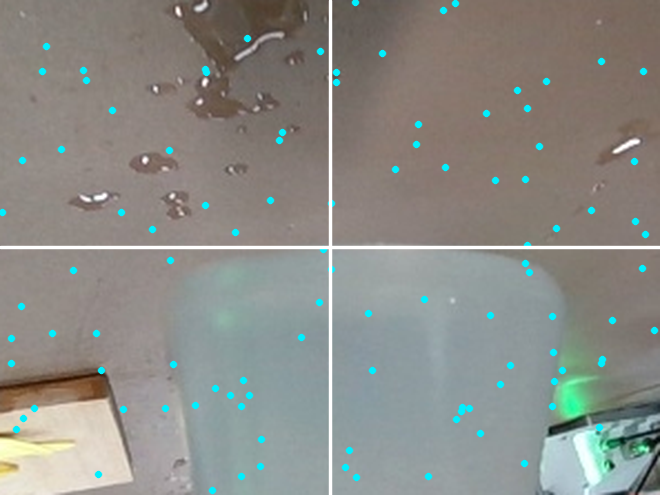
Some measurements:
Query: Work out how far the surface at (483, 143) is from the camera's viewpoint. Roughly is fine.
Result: 350 millimetres.
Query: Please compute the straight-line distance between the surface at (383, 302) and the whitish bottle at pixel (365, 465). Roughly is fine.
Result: 24 millimetres.
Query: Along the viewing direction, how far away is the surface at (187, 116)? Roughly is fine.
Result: 296 millimetres.
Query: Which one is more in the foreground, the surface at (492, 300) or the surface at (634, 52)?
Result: The surface at (492, 300).
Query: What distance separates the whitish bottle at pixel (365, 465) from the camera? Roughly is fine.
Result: 124 millimetres.
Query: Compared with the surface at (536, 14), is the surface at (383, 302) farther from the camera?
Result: Nope.
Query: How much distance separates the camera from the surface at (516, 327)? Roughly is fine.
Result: 128 millimetres.
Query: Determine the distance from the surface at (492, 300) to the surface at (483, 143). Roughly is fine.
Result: 232 millimetres.
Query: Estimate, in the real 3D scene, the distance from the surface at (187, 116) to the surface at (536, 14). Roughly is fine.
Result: 118 millimetres.
